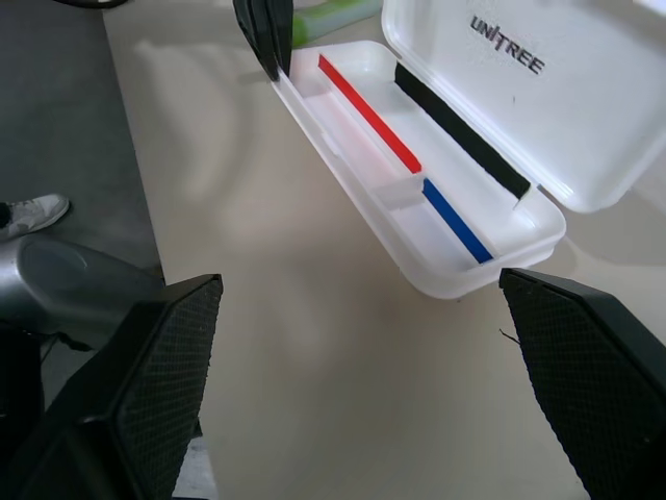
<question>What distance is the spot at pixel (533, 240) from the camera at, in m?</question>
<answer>About 0.220 m.</answer>
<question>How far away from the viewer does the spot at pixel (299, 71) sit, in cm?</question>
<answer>Close to 31.1 cm.</answer>
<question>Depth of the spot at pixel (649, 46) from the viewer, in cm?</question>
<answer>15.7 cm.</answer>
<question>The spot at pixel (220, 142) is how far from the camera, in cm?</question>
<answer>Depth: 27.6 cm.</answer>
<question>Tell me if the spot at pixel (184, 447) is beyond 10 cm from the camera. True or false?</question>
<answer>false</answer>
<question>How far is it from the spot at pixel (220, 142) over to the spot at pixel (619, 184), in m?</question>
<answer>~0.231 m</answer>
